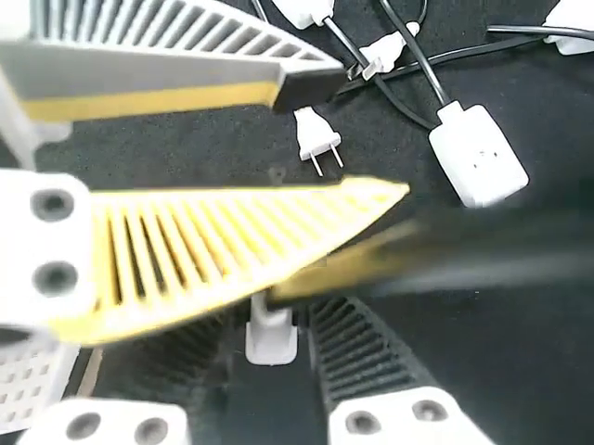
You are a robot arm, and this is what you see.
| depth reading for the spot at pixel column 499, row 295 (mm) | 226 |
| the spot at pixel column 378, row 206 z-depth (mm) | 79 |
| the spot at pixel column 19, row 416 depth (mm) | 220 |
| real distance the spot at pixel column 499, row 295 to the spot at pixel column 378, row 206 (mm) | 180 |
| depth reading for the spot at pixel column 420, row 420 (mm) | 77 |
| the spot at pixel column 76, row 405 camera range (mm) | 75 |
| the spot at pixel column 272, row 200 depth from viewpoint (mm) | 76 |
